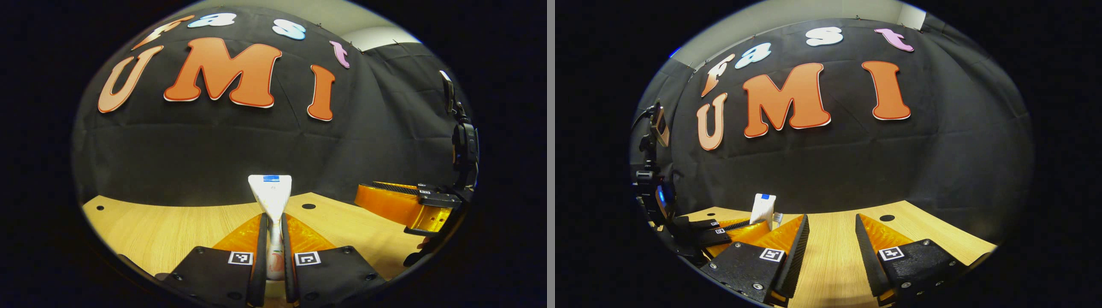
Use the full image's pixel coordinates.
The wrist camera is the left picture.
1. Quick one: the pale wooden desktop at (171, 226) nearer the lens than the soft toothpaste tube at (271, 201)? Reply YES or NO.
NO
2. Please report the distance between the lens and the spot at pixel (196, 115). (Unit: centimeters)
Its depth is about 35.7 centimeters.
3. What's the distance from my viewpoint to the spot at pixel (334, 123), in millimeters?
601 millimeters or so.
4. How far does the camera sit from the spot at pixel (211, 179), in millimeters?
Roughly 433 millimeters from the viewpoint.
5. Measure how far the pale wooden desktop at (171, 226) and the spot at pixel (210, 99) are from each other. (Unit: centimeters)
Approximately 48.5 centimeters.
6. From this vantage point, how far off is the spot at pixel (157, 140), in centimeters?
Roughly 31.0 centimeters.
